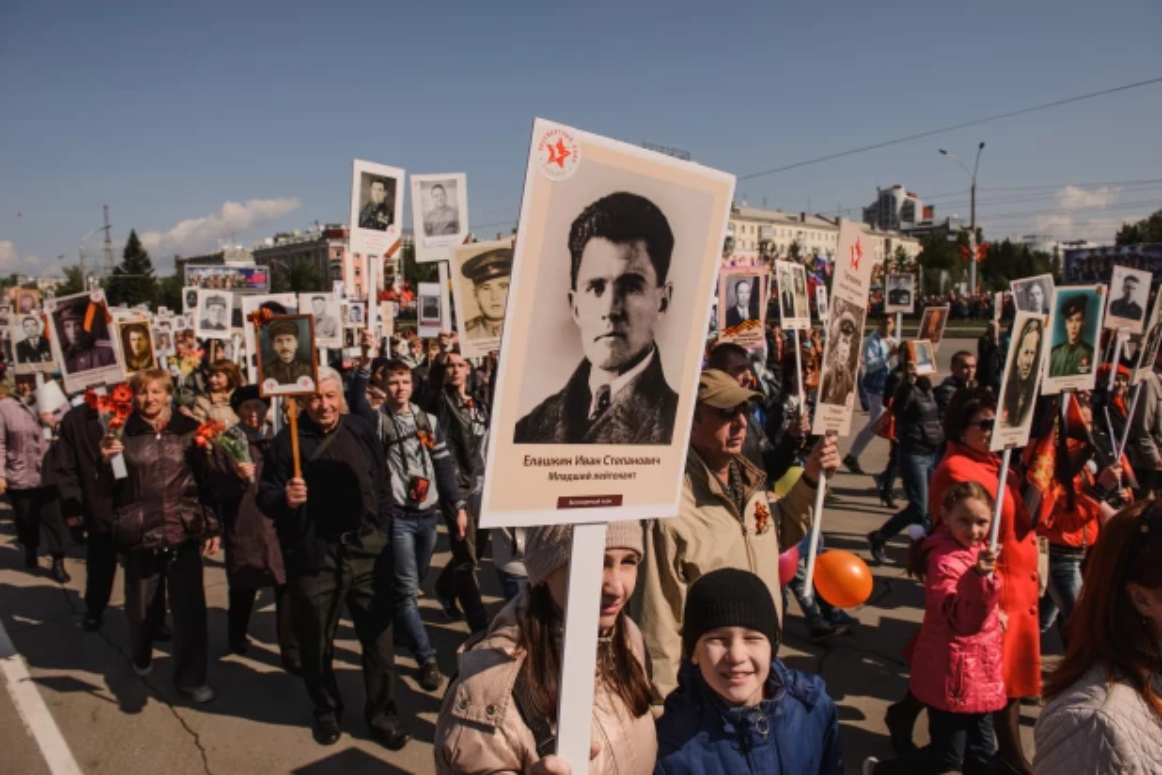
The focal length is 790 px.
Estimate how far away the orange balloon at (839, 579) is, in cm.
403.5
